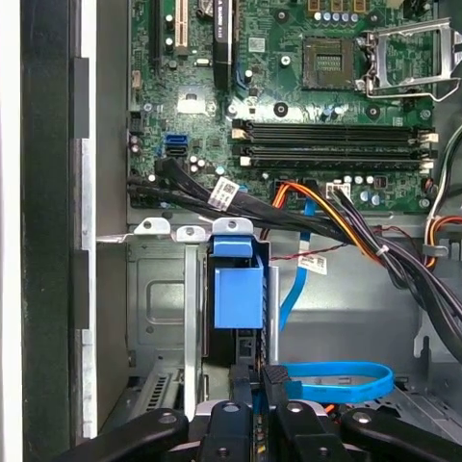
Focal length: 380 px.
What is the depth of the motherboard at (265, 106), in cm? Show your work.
Actual span ≈ 24.4 cm
Opposite edges: (129, 106), (432, 106)
Span in pixels = 432 − 129 = 303 px
Distance from the camera = focal length × actual span / span in pixels = 380 × 24.4 / 303 = 30.6 cm
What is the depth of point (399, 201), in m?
0.31
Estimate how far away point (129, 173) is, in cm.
29.6
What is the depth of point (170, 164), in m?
0.26
